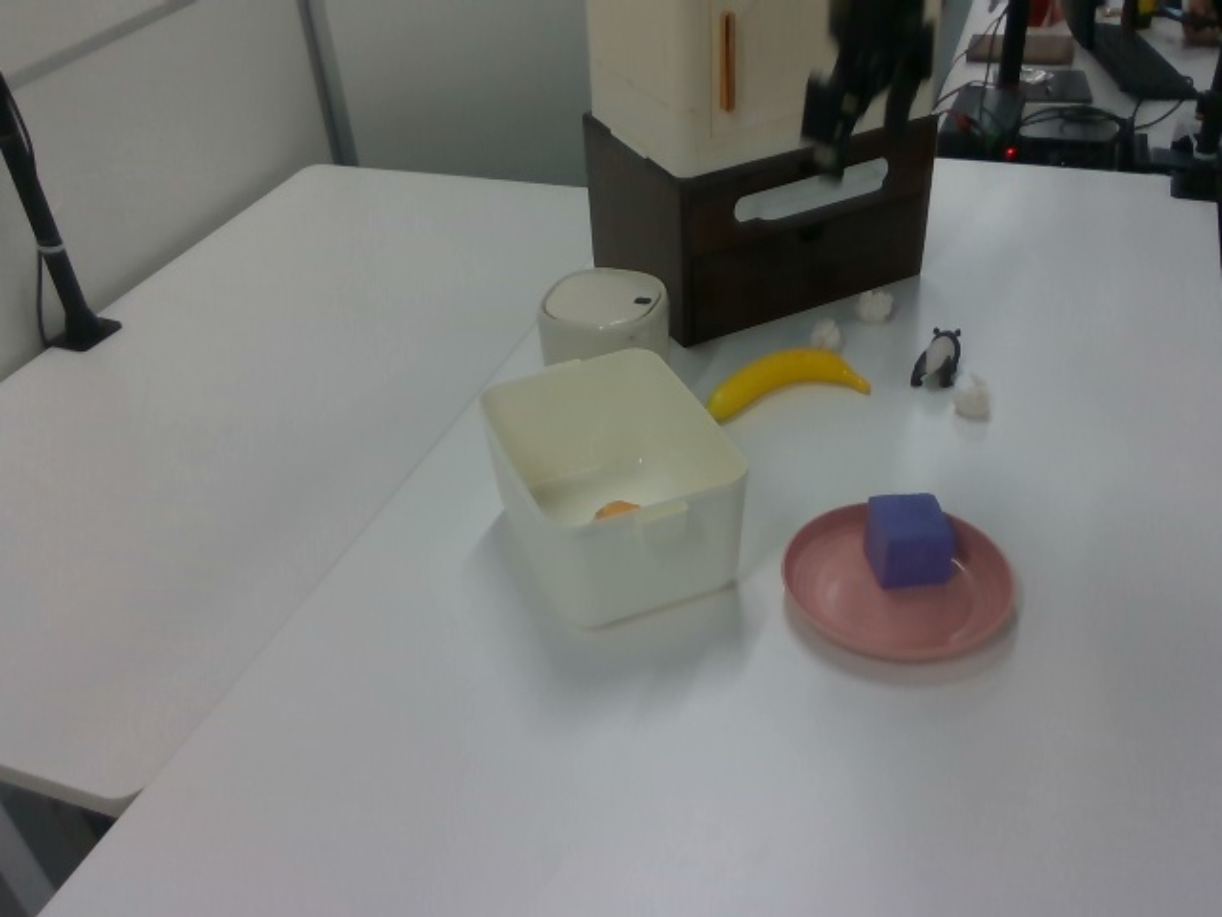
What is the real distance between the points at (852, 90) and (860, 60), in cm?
2.9
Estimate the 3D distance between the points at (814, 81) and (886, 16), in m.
0.07
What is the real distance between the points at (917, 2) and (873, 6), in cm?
3.6
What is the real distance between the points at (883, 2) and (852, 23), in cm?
3.0
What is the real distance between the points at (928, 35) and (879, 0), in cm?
11.4
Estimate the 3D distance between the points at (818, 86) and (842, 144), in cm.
6.2
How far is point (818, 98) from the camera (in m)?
0.94
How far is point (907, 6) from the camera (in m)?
0.89
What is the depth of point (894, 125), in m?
1.04
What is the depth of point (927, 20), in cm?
97.3
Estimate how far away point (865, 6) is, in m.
0.89
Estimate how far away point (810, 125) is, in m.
0.96
